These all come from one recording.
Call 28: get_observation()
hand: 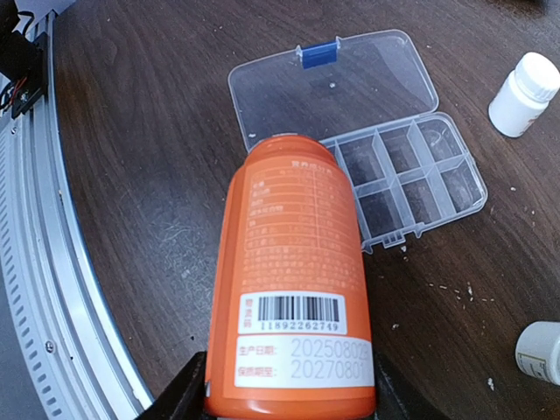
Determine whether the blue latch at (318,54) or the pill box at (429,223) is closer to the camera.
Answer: the pill box
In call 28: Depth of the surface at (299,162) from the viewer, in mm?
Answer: 101 mm
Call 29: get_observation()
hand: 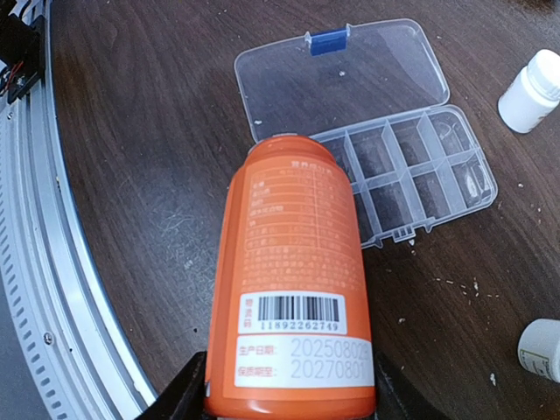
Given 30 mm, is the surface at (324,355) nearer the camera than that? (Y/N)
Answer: N
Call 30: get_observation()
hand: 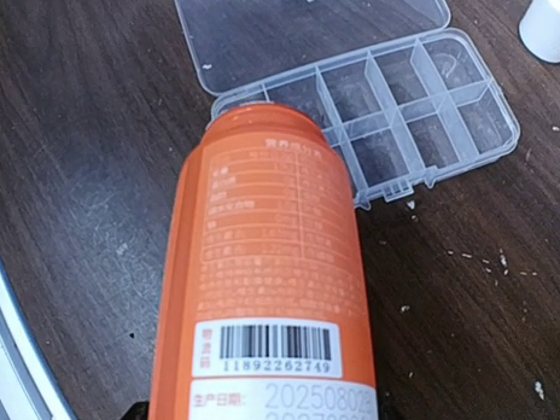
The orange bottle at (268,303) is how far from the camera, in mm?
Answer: 75 mm
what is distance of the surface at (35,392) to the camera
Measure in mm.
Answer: 167 mm
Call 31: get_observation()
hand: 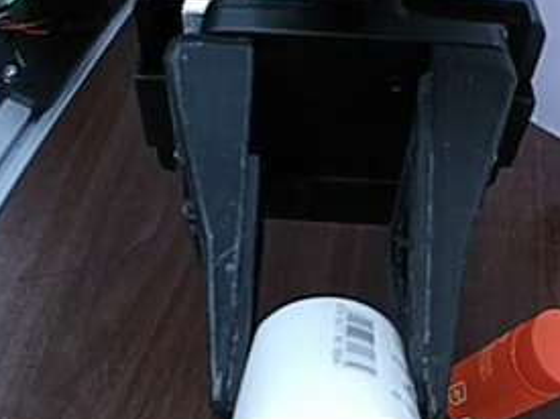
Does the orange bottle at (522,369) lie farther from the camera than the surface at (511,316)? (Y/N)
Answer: N
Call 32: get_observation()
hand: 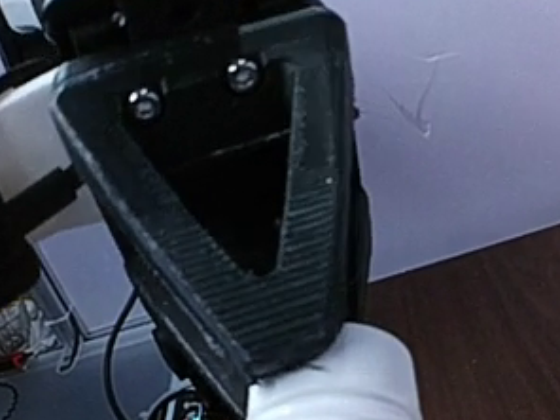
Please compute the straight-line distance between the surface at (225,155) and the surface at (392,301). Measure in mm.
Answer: 556 mm
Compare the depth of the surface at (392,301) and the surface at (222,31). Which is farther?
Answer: the surface at (392,301)
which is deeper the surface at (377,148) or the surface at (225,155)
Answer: the surface at (377,148)
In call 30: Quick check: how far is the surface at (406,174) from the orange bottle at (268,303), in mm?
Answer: 105 mm
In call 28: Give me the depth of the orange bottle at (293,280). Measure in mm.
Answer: 75 mm
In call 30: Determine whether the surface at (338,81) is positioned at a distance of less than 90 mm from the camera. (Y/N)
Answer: N
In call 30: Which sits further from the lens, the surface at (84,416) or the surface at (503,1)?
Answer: the surface at (503,1)
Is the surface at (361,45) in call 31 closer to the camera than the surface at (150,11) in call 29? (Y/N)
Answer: Y
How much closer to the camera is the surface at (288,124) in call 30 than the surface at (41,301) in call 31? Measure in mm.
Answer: 293 mm
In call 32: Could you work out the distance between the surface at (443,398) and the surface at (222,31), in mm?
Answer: 460 mm
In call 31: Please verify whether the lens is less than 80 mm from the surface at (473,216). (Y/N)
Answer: N
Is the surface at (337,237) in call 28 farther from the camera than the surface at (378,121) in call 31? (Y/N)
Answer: N
